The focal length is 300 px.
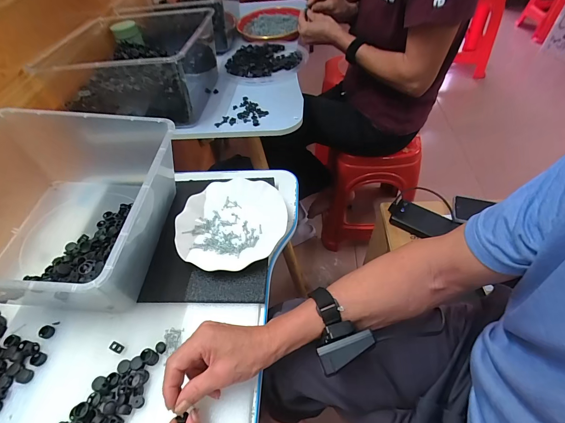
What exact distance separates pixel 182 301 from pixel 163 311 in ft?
0.100

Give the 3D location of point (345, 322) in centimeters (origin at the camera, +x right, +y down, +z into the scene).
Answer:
(7.6, 13.3, 35.4)

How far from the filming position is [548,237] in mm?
254

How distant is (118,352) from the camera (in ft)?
1.317

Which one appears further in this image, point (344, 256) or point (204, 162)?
point (204, 162)

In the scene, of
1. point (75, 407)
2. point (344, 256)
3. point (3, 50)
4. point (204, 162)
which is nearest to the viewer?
point (75, 407)

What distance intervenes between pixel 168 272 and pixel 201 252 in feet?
0.190

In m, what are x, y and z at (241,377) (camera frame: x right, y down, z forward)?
(-0.046, 0.186, 0.330)

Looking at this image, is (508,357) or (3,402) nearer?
(508,357)

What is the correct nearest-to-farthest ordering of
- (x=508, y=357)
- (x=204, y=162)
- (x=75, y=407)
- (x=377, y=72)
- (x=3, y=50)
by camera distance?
1. (x=508, y=357)
2. (x=75, y=407)
3. (x=3, y=50)
4. (x=377, y=72)
5. (x=204, y=162)

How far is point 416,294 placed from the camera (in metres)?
0.368

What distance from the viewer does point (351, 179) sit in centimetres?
94.7

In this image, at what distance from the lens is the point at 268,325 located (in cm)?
37.6

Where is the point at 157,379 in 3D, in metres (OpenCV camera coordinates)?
(-0.162, 0.217, 0.382)

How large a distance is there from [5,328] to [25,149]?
0.985 ft

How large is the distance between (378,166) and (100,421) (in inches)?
33.27

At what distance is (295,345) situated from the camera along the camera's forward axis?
358mm

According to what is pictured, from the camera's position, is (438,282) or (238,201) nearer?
(438,282)

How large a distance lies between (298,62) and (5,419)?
859 mm

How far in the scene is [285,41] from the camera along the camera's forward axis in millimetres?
884

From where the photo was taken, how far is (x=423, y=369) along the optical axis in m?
0.404

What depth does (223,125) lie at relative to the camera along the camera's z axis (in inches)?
24.45

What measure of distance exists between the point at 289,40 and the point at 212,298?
0.809 m
